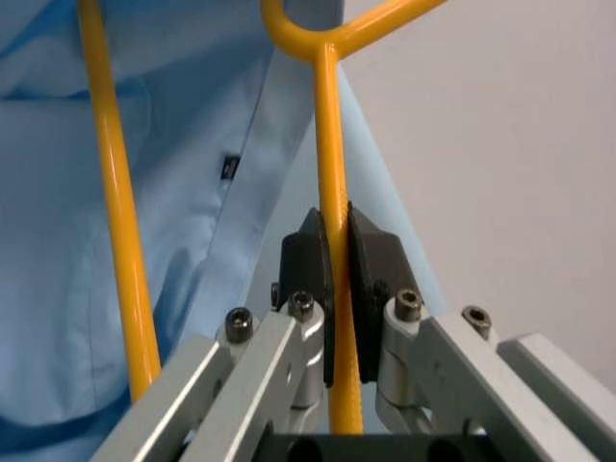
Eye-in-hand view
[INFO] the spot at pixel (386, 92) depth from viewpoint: 62.2 cm
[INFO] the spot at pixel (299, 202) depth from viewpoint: 52.2 cm
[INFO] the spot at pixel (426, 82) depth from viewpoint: 60.2 cm
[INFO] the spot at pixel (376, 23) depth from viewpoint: 14.6 cm
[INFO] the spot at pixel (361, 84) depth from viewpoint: 63.2 cm
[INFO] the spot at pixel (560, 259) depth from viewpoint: 56.6 cm
